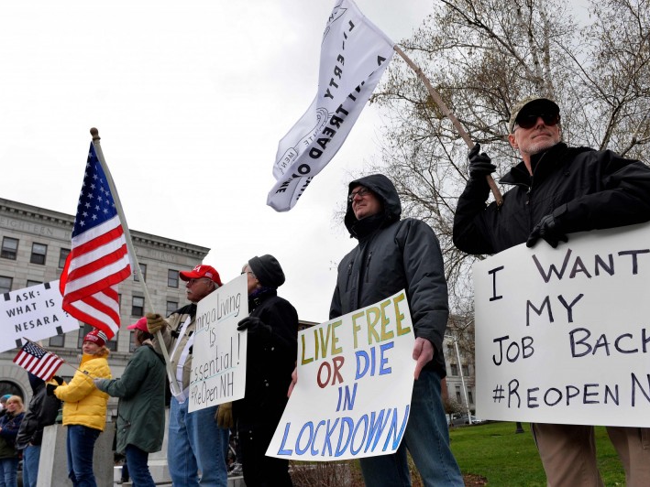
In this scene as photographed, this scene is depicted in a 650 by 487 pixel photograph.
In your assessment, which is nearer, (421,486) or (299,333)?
(299,333)

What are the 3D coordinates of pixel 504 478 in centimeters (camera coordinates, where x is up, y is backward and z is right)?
(-381, -865, 291)

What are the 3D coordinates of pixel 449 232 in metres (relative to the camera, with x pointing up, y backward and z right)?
(0.32, -14.79, 3.45)

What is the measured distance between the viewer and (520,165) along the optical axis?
2680 mm

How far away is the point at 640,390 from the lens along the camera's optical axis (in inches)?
77.2

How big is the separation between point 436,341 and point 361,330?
1.44 ft

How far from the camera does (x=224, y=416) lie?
3.85 metres

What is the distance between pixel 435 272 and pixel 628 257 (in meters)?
0.87

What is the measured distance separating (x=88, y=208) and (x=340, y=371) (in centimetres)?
343

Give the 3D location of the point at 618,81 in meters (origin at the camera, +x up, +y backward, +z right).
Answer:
(3.56, -11.64, 6.42)

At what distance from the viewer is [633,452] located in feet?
6.50

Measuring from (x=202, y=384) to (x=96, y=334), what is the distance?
2.82 metres

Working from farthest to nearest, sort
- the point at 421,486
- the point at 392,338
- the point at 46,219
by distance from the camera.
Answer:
1. the point at 46,219
2. the point at 421,486
3. the point at 392,338

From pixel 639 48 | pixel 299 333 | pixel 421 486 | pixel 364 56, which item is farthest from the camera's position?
pixel 639 48

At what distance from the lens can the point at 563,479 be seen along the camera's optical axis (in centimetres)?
218

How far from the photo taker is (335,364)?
2.87 metres

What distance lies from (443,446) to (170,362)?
102 inches

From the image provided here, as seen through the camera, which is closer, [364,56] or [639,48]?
[364,56]

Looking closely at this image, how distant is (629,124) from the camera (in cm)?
1215

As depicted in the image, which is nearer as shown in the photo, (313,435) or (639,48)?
(313,435)

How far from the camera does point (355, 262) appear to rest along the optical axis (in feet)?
10.5

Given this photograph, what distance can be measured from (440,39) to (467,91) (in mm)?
1807

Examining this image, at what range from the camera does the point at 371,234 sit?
3.23m
